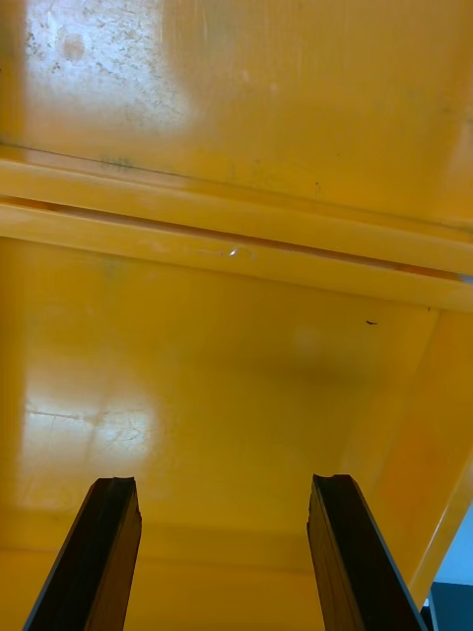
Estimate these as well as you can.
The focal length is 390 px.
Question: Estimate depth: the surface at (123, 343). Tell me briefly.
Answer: Maybe 10.3 inches.

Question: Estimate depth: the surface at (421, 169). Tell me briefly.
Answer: Maybe 9.2 inches.

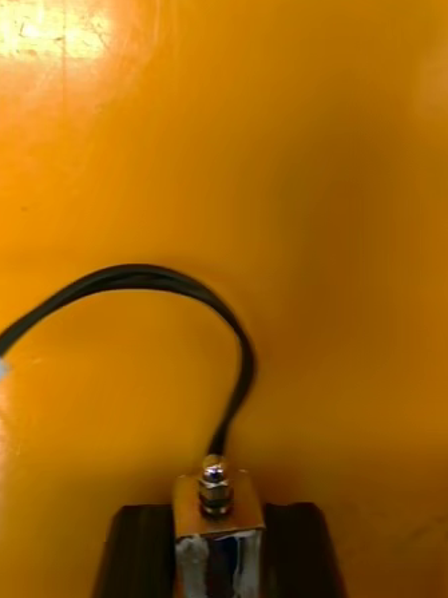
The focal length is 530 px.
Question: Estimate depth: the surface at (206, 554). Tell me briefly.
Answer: Maybe 3.6 inches.

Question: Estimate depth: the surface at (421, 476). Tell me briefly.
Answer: Maybe 4.4 inches.

